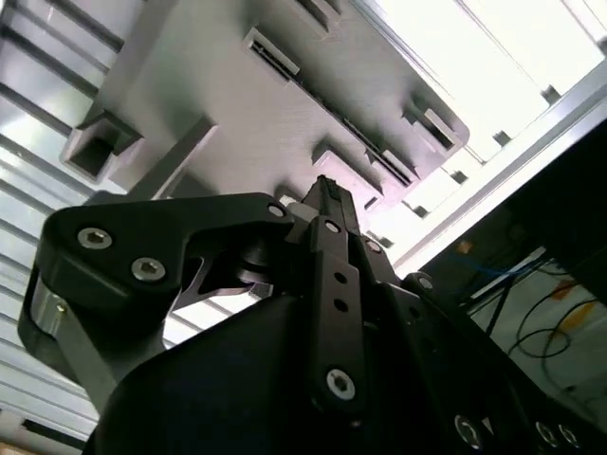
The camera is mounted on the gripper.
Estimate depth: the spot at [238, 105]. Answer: 0.257m.
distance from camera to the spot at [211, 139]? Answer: 0.271m.
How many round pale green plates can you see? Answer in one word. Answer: Zero
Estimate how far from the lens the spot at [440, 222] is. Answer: 0.309m.
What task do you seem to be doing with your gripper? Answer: Reaching toward a slotted grey fixture
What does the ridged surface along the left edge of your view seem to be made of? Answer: It seems to be made of silvery metal.
